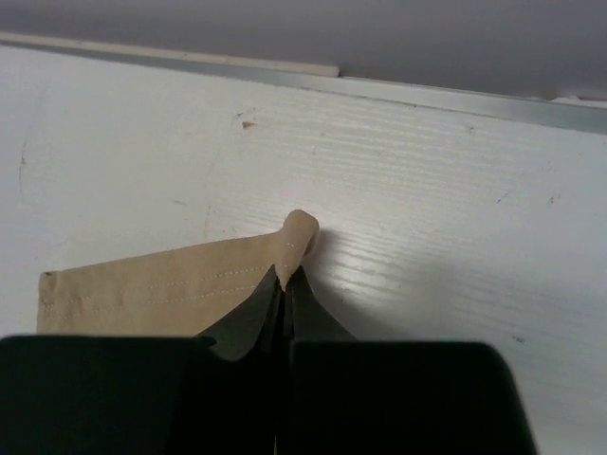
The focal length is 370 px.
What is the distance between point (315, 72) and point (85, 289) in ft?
0.504

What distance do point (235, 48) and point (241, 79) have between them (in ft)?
0.070

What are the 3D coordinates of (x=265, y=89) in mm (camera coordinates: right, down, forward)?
(-18, -67, 174)

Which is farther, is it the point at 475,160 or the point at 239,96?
the point at 239,96

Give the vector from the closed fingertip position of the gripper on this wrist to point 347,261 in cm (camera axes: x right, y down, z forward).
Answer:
(2.4, -0.5, 0.2)

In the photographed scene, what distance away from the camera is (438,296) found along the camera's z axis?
0.140 metres

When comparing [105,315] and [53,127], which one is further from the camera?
[53,127]

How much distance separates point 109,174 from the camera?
0.188m

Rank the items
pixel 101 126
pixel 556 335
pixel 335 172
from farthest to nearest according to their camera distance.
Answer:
pixel 101 126 → pixel 335 172 → pixel 556 335

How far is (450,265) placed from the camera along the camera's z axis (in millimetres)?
141

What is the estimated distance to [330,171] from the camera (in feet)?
0.523

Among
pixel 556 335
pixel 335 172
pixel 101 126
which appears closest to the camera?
pixel 556 335

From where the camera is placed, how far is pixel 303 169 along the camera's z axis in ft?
0.533

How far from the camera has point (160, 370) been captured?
0.032 meters

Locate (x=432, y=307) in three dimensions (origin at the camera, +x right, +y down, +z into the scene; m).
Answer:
(0.049, 0.028, 0.140)

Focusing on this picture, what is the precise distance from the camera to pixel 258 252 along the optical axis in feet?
0.515

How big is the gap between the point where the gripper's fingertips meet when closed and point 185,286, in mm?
48

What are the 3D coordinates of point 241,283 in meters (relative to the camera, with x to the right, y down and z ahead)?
(-0.026, 0.021, 0.156)

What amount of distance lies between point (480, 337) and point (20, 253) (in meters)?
0.223

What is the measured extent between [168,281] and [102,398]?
14.1 centimetres

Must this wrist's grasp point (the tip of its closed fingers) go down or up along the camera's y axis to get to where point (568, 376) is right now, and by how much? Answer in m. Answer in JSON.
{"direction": "down", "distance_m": 0.033}

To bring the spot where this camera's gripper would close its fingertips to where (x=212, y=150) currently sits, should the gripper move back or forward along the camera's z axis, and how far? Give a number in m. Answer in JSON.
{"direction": "forward", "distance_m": 0.026}

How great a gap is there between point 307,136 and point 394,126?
0.122ft

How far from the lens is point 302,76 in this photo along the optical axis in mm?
177

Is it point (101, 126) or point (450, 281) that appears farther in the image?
point (101, 126)

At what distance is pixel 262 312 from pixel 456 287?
8.2 cm

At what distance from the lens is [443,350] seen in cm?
3.3
